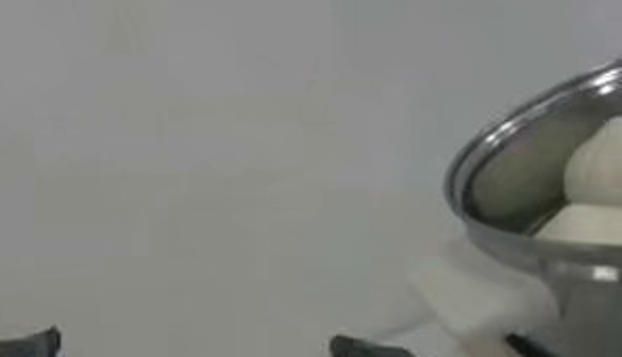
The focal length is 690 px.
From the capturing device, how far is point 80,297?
2.206 feet

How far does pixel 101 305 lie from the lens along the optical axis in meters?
0.676

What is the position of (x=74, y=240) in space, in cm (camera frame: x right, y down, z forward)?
(-23.4, 6.2, 65.8)

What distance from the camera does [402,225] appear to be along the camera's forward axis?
0.691 metres

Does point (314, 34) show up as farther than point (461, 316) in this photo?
Yes

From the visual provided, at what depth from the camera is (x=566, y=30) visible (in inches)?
25.98

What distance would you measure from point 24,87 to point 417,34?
1.199 feet

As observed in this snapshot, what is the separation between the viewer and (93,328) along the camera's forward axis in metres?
0.681

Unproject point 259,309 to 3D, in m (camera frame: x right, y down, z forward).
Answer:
(-0.053, 0.131, 0.695)

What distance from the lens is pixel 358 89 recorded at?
0.654 m

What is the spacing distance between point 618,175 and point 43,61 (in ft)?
1.547

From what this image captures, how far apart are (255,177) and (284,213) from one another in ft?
0.149

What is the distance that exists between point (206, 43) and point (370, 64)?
0.150 metres

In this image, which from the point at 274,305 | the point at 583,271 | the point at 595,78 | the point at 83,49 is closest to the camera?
the point at 583,271

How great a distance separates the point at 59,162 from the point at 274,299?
0.823ft

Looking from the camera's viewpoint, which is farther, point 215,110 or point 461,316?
point 215,110

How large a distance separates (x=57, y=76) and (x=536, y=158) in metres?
0.411

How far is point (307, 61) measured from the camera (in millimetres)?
643

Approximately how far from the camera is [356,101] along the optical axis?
0.657m

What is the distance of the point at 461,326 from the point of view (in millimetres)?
338

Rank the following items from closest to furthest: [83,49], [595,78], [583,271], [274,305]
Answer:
[583,271] < [595,78] < [83,49] < [274,305]

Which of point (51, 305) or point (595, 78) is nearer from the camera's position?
point (595, 78)

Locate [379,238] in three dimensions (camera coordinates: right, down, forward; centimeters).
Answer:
(6.2, 5.7, 69.1)
